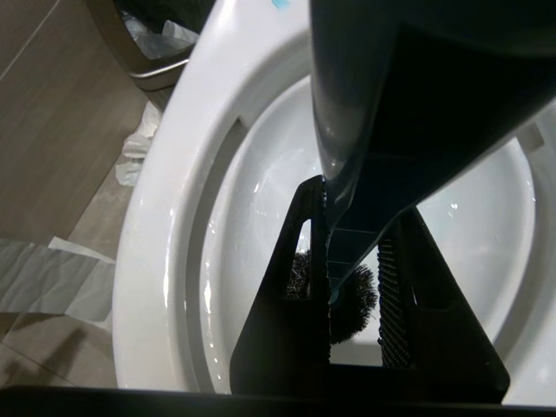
1. How far away from the viewer does the surface at <116, 101> sit, in cm?
70.8
2. How far are the surface at <116, 101> and the surface at <501, 325> from each other, in cm?
69.9
3. Length of the straight line joining the surface at <161, 353> and the surface at <91, 102>, in cm?
54.2
4. Which is nearer in depth, the surface at <152, 51> or the surface at <91, 102>?
surface at <152, 51>
